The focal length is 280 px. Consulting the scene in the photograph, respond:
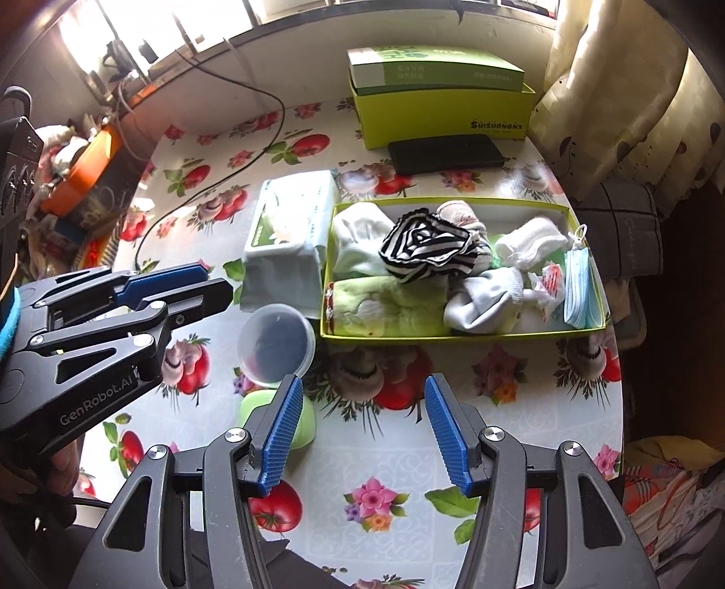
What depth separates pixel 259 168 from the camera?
0.406m

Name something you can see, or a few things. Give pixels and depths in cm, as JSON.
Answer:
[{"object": "rolled white sock", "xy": [530, 245], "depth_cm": 23.6}, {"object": "table", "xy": [408, 458], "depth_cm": 22.2}, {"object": "blue face mask", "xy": [578, 290], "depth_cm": 20.4}, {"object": "shallow yellow-green tray", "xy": [453, 336], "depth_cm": 22.2}]

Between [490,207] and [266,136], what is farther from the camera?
[266,136]

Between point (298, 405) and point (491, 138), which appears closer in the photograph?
point (298, 405)

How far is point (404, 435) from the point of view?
231mm

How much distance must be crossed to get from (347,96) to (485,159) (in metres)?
0.316

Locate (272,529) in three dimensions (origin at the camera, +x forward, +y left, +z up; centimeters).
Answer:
(20.9, 9.3, -22.9)

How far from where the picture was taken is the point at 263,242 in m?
0.250

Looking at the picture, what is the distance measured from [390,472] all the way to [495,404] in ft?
0.374

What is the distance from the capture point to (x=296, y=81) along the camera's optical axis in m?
0.399

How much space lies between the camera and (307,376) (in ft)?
0.873

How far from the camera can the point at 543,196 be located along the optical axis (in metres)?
0.301

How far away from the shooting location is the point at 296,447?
20.6 centimetres

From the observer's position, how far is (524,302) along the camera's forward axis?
0.224m

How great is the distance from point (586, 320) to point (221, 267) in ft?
1.407

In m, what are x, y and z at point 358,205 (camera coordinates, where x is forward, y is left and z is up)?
(0.276, 0.004, 0.107)

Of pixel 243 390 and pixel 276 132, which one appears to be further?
pixel 276 132

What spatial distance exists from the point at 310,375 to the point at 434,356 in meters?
0.121
